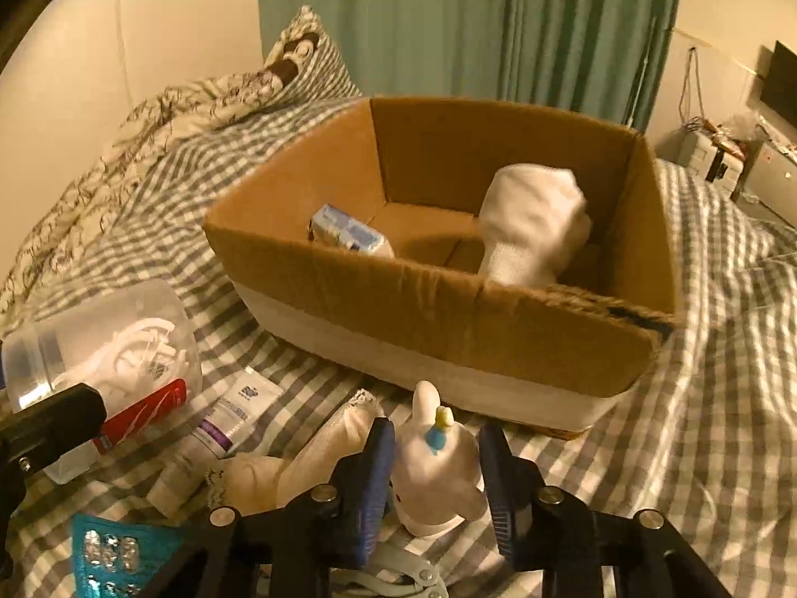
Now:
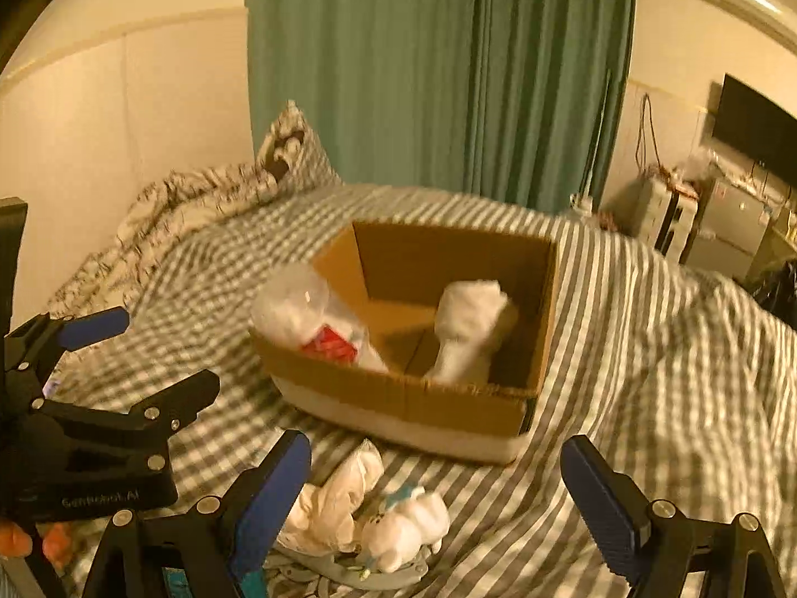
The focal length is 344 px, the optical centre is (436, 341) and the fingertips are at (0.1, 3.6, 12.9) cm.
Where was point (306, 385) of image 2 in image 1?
[284, 300]
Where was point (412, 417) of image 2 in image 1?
[446, 351]
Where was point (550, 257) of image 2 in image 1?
[637, 147]
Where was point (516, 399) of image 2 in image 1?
[647, 327]
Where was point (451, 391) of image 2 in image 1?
[532, 299]
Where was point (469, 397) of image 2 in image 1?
[564, 313]
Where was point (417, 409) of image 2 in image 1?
[458, 336]
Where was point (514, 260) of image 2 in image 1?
[583, 156]
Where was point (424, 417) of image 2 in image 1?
[467, 350]
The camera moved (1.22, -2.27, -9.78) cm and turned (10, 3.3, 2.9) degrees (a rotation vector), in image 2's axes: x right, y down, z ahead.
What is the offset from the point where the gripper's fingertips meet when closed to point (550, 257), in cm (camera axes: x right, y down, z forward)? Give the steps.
In image 1: (637, 147)
Lens distortion: too large to triangulate
Depth by eye ≈ 31.5 cm
Right of the camera ≈ 11.1 cm
Down from the camera ≈ -8.2 cm
Offset = (right, down, depth) - fingertips = (11.1, -8.2, 31.5) - (0.1, 3.6, 12.9) = (11.0, -11.8, 18.6) cm
If I closed now, would that point be between the fingertips? no
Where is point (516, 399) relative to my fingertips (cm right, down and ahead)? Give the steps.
In image 1: (647, 327)
Lens distortion: too large to triangulate
Depth by eye ≈ 19.2 cm
Right of the camera = (x - centre x) × depth / focal length = (516 - 436) × 19.2 / 344 = 4.5 cm
Down from the camera = (y - centre y) × depth / focal length = (399 - 341) × 19.2 / 344 = 3.2 cm
Offset = (right, down, depth) - fingertips = (4.5, 3.2, 19.2) - (0.1, 3.6, 12.9) = (4.4, -0.4, 6.3) cm
If I closed now, would that point be between the fingertips? no
